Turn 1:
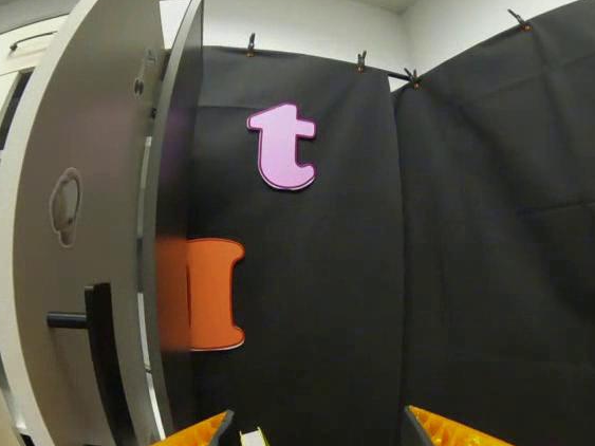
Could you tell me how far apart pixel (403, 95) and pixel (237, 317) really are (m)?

0.53

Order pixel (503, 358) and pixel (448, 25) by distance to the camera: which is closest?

pixel (503, 358)

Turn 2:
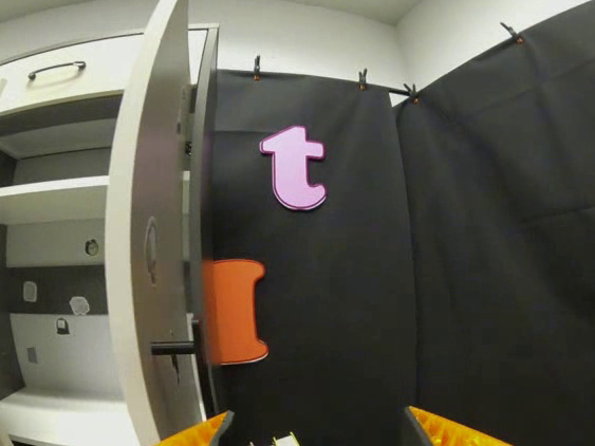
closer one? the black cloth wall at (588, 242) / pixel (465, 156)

black cloth wall at (588, 242)

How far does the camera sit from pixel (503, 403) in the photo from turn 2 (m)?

0.35

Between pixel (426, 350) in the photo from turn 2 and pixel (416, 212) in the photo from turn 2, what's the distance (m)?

0.27

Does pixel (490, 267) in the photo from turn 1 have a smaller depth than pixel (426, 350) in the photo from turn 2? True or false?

True

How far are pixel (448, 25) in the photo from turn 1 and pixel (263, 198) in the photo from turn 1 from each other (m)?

1.02

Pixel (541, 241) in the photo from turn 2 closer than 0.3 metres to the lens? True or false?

False

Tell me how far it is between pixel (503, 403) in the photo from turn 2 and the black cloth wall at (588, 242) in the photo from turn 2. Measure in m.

0.28

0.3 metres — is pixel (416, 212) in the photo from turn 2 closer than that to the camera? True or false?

False

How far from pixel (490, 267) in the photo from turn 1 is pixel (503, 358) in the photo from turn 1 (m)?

0.14

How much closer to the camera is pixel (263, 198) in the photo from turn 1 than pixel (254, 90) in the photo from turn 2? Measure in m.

0.07

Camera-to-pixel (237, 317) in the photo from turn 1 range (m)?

0.40

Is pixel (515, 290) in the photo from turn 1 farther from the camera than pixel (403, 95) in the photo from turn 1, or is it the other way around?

pixel (403, 95) in the photo from turn 1

